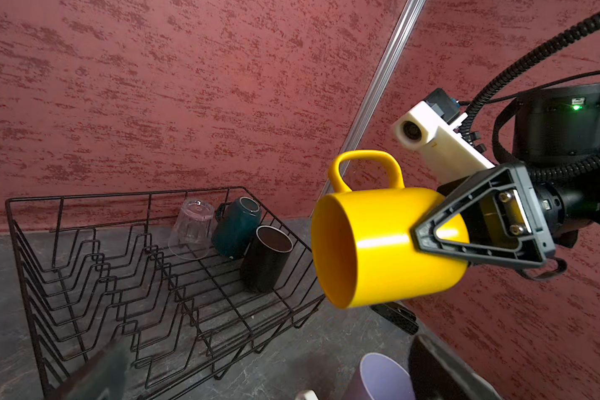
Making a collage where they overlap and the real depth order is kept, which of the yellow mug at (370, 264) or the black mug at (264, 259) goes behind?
The black mug
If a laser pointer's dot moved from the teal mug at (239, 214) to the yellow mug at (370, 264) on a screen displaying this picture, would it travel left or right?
Right
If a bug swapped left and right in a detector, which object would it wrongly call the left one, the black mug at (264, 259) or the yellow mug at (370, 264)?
The yellow mug
